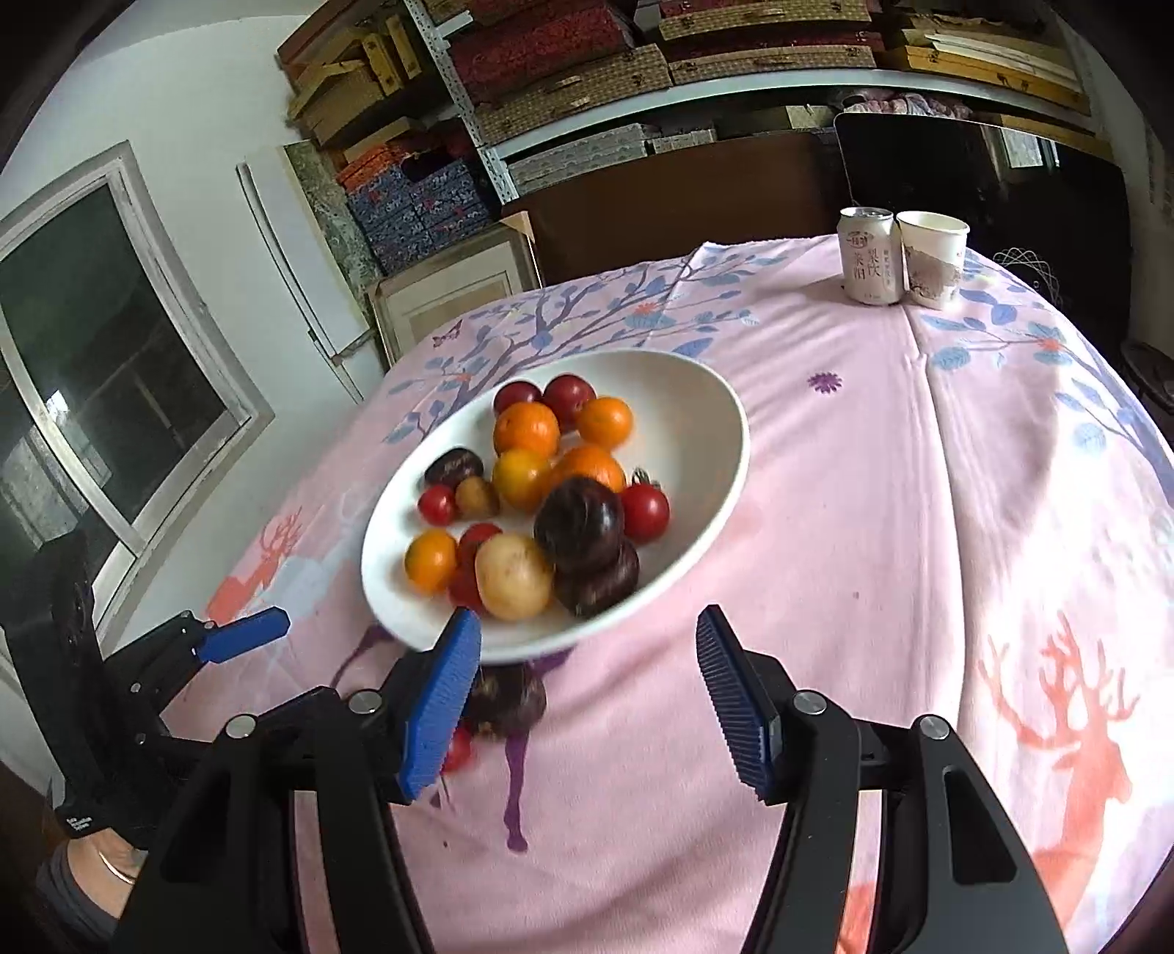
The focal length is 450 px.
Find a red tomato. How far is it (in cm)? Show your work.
Location: (646, 505)
Endpoints: (642, 482), (649, 541)
Apparent size = sqrt((649 - 642)^2 + (541 - 482)^2) = 59 px
True size: about 2.9 cm
Depth = focal length * true size / apparent size = 450 * 2.9 / 59 = 22.1 cm
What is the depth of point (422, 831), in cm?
16.1
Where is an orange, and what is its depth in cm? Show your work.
Location: (527, 425)
Endpoints: (494, 426), (559, 432)
Apparent size = sqrt((559 - 494)^2 + (432 - 426)^2) = 65 px
True size: about 4.4 cm
Depth = focal length * true size / apparent size = 450 * 4.4 / 65 = 30.5 cm
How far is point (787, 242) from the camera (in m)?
0.504
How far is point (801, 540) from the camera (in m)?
0.210
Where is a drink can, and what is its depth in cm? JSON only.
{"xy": [870, 240], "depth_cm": 29.9}
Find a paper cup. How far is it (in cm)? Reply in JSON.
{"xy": [931, 240], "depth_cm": 25.8}
